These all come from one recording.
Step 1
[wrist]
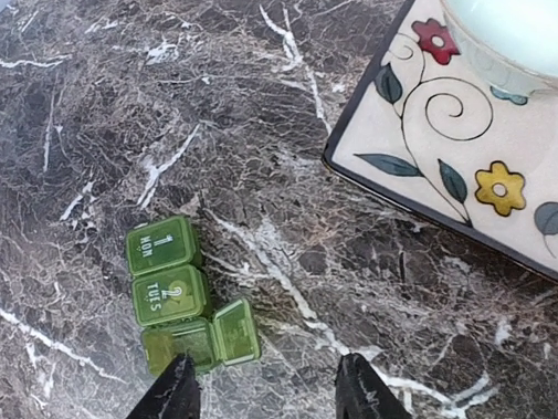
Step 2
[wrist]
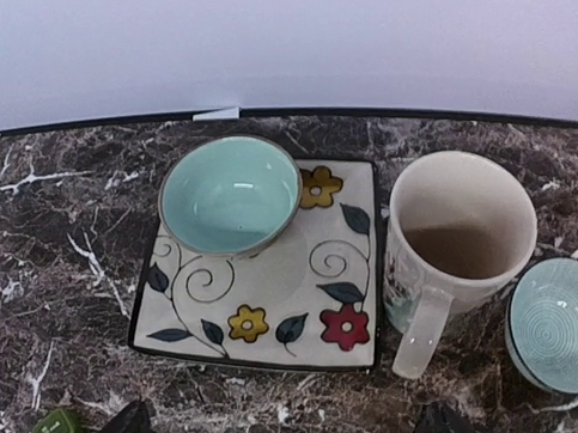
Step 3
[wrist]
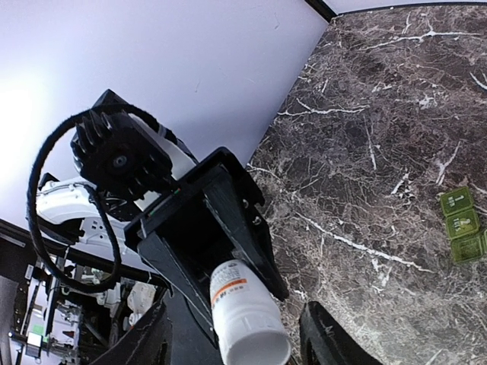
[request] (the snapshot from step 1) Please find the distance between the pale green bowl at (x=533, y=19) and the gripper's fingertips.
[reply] 252 millimetres
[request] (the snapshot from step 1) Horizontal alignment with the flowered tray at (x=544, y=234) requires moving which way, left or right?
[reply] right
